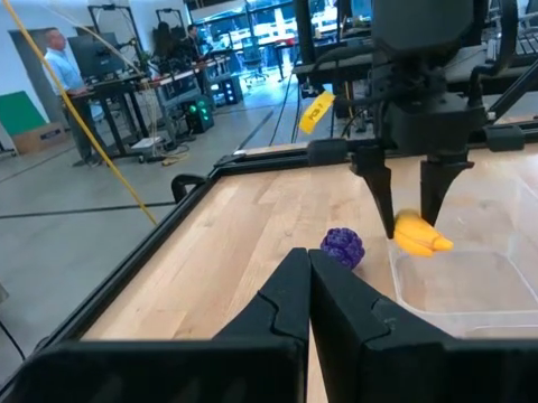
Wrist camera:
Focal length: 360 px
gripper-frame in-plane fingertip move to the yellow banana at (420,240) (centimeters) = right by 11.2; down by 7.9
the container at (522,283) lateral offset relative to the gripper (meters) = right by 0.220
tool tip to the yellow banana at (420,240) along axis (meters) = 0.185
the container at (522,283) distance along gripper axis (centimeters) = 19.8
